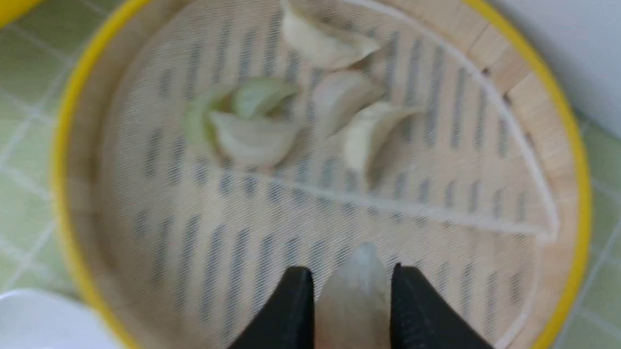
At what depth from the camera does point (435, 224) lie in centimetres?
27.0

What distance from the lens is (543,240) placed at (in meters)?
0.262

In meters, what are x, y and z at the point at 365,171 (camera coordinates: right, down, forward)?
(0.030, -0.002, 0.275)

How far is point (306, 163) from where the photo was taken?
276 mm

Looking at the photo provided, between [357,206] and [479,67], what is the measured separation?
10.7 centimetres

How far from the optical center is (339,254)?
0.270 metres

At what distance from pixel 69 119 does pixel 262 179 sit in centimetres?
9.6

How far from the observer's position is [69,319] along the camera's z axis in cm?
26.6

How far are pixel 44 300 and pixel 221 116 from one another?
0.133 meters

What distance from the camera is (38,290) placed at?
27.4 cm

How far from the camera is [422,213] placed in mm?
271

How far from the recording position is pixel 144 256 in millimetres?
262

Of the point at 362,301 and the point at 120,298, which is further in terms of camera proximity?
the point at 120,298

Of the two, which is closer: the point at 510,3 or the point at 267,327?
the point at 267,327

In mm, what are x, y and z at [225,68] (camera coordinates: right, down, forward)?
(-46, -58, 274)

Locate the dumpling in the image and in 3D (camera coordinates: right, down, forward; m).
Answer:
(352, 293), at (0.010, 0.027, 0.113)

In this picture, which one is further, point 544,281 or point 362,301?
point 544,281

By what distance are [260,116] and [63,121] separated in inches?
3.61
